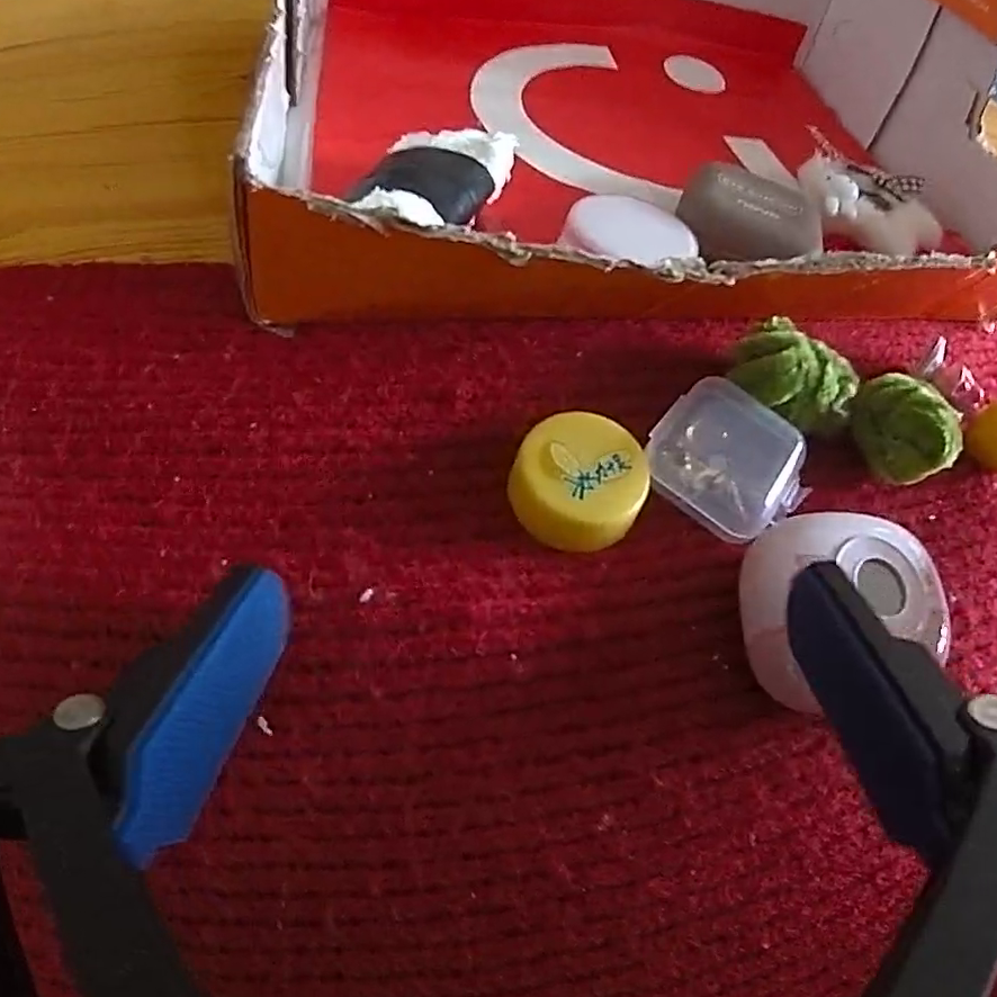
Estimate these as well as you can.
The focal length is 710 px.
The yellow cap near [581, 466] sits 149 millimeters from the camera.
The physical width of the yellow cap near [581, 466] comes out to 28 millimeters.
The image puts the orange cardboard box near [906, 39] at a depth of 274 millimeters.
